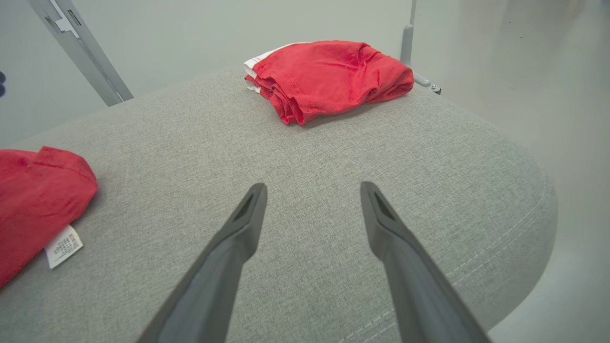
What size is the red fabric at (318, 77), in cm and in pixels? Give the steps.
True size ≈ 16.6 cm
Edges: (261, 94), (392, 57)
Apparent size = √((392 - 261)² + (94 - 57)²) = 136 px
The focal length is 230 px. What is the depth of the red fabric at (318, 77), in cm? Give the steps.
Depth = focal length × true size / apparent size = 230 × 16.6 / 136 = 28.1 cm
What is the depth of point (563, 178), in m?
0.62
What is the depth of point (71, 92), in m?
0.59
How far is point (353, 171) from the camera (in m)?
0.20
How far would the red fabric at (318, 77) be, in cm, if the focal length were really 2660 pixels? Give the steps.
Depth = focal length × true size / apparent size = 2660 × 16.6 / 136 = 324.7 cm
